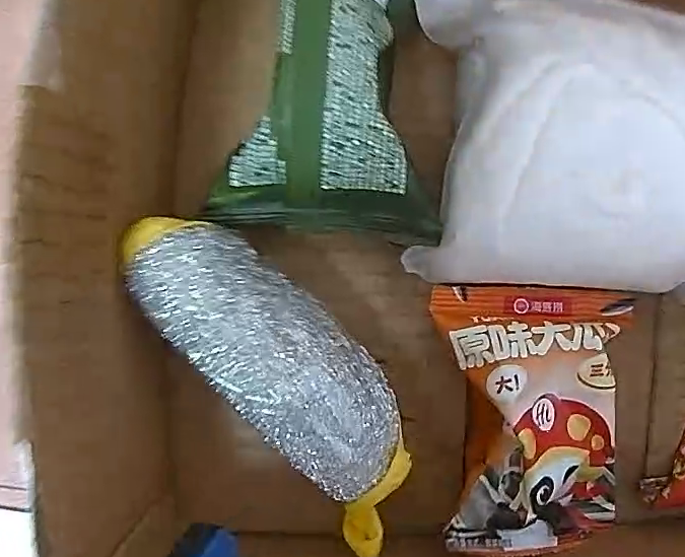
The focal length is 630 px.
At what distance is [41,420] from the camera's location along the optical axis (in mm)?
134

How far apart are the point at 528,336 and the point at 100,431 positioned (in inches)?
5.71

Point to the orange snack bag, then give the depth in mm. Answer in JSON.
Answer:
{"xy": [536, 412], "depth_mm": 207}

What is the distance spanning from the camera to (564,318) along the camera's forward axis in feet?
0.700

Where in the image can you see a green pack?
(322, 108)

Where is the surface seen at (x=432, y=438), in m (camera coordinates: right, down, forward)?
(0.034, 0.062, 0.232)

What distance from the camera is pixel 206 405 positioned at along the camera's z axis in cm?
23.0

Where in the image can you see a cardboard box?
[110, 190]

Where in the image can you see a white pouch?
[576, 148]

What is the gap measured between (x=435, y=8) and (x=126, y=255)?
0.138 metres

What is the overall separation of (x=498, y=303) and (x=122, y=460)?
0.137m

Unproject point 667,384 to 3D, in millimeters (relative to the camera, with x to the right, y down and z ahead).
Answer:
(133, 42, 228)

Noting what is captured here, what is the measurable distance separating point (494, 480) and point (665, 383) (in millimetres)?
87

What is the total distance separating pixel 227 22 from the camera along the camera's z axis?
0.226m

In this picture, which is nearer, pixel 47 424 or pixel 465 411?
pixel 47 424

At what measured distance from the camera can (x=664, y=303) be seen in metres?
0.228

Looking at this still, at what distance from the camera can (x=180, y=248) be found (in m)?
0.183

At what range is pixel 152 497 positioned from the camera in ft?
0.668

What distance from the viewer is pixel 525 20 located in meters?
0.204
